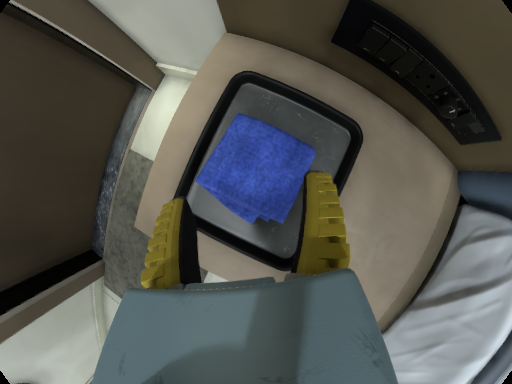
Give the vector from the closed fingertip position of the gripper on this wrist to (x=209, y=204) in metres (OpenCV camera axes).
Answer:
(-0.059, 0.010, 0.122)

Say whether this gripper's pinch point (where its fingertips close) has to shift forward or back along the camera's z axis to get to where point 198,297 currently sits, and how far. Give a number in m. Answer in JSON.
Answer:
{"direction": "back", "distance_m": 0.093}

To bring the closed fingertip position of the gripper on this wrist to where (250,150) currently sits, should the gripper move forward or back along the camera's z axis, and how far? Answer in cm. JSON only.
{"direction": "forward", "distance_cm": 9.3}

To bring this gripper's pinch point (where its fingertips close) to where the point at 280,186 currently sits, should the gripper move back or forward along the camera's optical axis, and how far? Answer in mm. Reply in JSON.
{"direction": "forward", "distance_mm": 95}

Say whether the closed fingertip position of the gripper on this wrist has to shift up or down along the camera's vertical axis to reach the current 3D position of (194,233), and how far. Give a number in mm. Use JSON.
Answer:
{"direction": "down", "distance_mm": 22}

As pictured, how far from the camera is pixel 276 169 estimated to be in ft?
0.768

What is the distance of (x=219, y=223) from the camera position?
26.3 centimetres

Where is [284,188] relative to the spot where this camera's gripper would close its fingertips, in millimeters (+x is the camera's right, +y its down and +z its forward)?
(43, -12, 94)

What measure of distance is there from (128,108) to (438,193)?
99.9 centimetres

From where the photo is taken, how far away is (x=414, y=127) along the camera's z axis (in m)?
0.232

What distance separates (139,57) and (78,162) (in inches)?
16.72

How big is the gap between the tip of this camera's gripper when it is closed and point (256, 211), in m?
0.100

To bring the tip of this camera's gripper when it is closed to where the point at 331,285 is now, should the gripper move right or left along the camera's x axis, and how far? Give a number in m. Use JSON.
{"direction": "right", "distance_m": 0.027}

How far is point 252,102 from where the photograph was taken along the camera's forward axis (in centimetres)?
24.5

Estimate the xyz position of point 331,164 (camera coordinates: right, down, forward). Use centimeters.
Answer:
(10.5, -3.8, 24.6)

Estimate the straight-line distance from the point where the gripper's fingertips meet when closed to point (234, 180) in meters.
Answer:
0.103

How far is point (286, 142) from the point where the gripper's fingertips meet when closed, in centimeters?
12.1

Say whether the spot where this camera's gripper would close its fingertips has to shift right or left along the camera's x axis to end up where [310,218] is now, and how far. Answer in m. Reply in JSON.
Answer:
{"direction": "right", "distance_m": 0.033}

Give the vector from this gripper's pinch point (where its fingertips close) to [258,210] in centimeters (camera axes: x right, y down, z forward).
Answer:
(1.1, 1.6, 9.8)

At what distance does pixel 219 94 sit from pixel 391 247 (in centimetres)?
37.2
